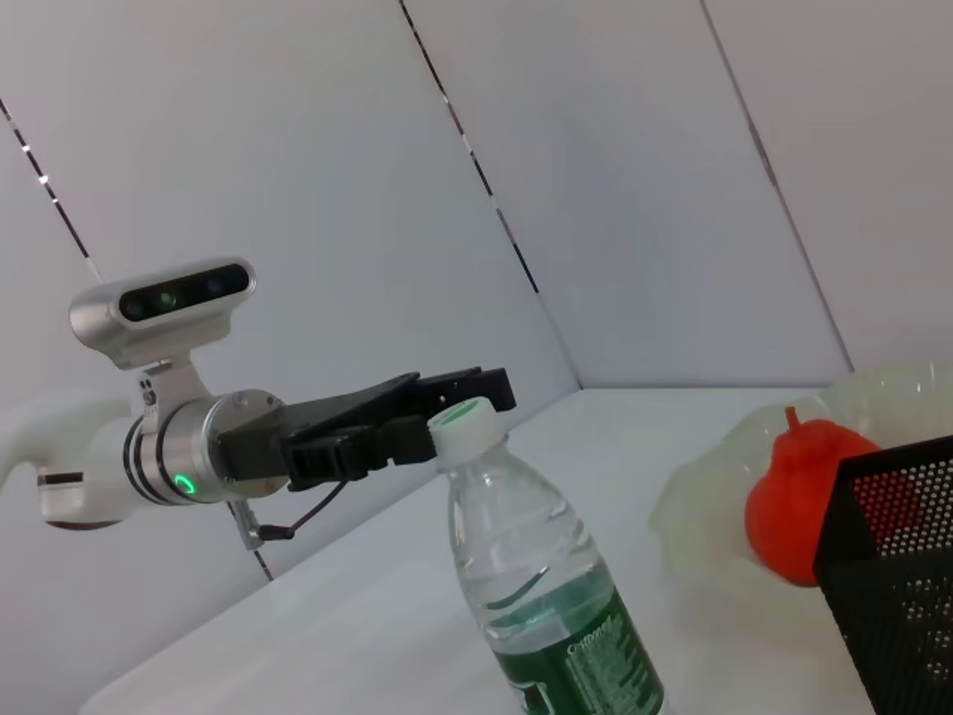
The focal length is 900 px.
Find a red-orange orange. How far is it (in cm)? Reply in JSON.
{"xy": [792, 499], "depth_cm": 45.4}
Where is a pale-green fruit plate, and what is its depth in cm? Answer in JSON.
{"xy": [700, 499], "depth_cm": 52.8}
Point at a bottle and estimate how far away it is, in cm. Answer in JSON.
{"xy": [547, 595], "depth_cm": 36.2}
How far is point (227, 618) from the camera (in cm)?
84.7
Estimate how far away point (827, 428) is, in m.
0.470
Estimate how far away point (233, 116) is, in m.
0.888
